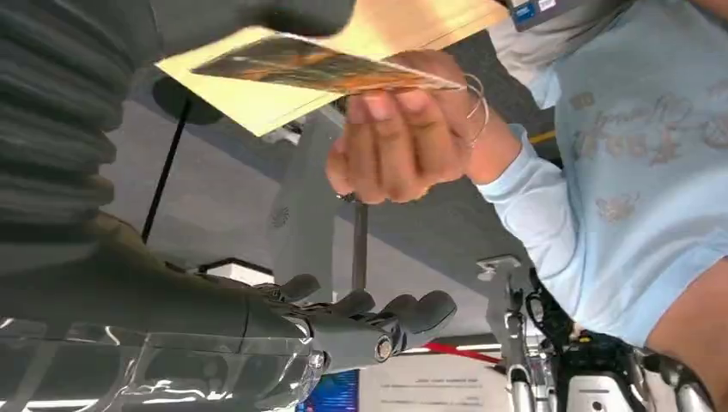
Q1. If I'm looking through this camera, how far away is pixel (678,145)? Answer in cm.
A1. The depth is 46.8 cm.

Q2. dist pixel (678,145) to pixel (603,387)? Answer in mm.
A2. They're about 1358 mm apart.

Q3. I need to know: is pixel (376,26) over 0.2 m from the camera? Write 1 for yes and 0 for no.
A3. 1

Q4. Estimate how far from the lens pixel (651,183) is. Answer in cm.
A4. Approximately 47.6 cm.

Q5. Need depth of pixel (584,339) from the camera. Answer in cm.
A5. The camera is 155.0 cm from pixel (584,339).

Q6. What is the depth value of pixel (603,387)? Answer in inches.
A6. About 56.7 in.

